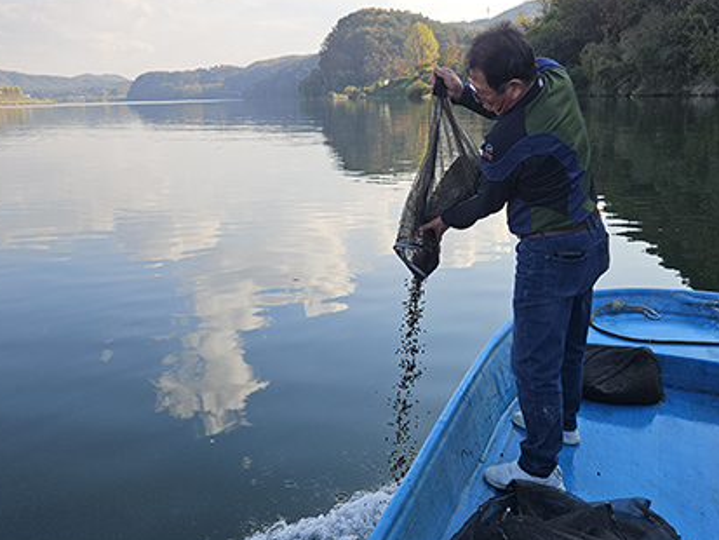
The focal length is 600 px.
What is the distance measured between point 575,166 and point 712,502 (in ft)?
6.19

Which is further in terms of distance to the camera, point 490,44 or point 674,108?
point 674,108

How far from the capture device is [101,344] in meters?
7.03

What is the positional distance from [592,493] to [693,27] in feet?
181

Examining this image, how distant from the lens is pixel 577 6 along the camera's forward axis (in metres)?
67.0

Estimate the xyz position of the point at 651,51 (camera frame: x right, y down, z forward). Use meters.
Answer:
(25.74, -19.23, 51.30)

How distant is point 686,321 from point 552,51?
233ft

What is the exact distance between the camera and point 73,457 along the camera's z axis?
4953 mm

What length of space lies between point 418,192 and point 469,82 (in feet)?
2.72

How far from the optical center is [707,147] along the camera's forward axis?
67.0 ft

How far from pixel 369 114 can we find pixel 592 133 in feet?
129

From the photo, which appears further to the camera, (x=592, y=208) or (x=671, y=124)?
(x=671, y=124)

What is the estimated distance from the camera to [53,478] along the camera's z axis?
470cm

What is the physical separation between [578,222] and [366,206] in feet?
38.2

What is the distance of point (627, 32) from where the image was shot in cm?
5433

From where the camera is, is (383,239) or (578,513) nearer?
(578,513)

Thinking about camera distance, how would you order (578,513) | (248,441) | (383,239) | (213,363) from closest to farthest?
1. (578,513)
2. (248,441)
3. (213,363)
4. (383,239)

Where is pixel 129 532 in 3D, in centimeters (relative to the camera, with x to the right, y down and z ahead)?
(-152, 174, 412)

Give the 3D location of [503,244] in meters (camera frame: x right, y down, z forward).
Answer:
(2.64, -0.47, 10.80)

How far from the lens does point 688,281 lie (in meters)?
8.73

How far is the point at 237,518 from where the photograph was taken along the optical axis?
423 cm

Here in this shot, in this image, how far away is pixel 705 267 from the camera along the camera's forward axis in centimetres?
926

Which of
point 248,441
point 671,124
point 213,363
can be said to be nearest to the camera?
point 248,441
